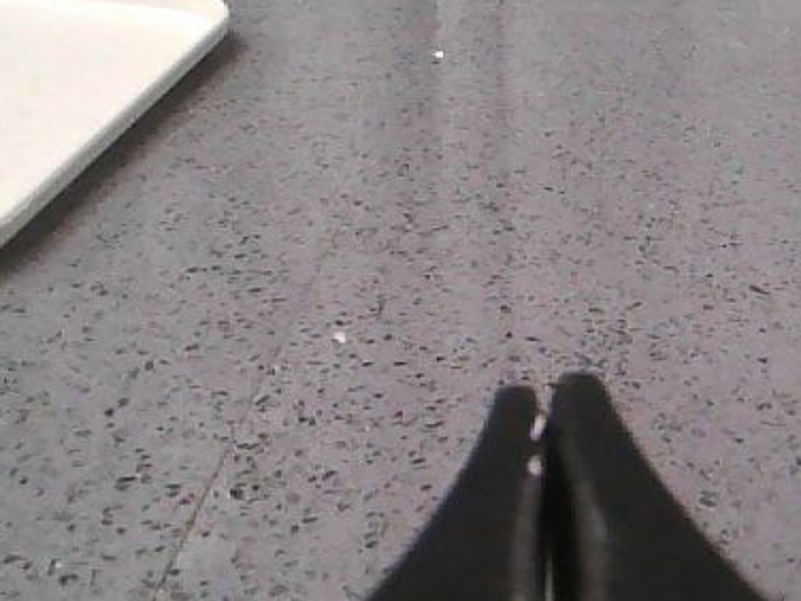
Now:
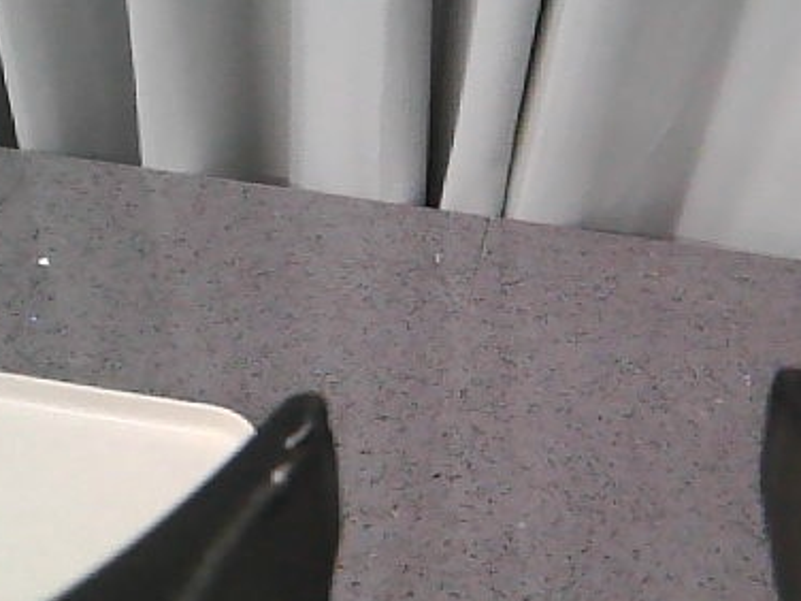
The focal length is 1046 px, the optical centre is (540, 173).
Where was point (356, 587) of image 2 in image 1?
[342, 122]
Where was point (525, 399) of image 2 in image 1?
[533, 30]
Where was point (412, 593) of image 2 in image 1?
[409, 128]
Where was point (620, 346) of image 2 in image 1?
[638, 8]
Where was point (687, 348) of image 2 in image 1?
[712, 12]
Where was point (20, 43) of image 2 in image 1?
out of view
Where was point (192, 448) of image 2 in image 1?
[145, 30]
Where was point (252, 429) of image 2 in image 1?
[216, 5]
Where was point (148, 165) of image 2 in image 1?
out of view
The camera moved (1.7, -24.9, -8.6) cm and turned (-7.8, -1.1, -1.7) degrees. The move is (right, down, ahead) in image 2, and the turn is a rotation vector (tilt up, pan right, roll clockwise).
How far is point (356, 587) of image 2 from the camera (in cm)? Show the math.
Same point in image 1: (342, 122)
Lens distortion: small
Without the rotation = (342, 122) rotated by (7.8, 1.1, 1.7) degrees = (363, -28)
Parallax in y = -28 − 587 = -615 px
Pixels from centre = -28 − 173 = -201 px
Depth = (focal length × move down − pixels from centre × move ahead) / parallax = (1046 × (-24.9) − (-201) × (-8.6)) / (-615) = (-26045.4 − 1728.6) / (-615) = -27774 / (-615) = 45.2 cm
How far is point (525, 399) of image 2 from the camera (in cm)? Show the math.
Same point in image 1: (533, 30)
Lens distortion: small
Without the rotation = (533, 30) rotated by (7.8, 1.1, 1.7) degrees = (560, -119)
Parallax in y = -119 − 399 = -518 px
Pixels from centre = -119 − 173 = -292 px
Depth = (focal length × move down − pixels from centre × move ahead) / parallax = (1046 × (-24.9) − (-292) × (-8.6)) / (-518) = (-26045.4 − 2511.2) / (-518) = -28556.6 / (-518) = 55.1 cm
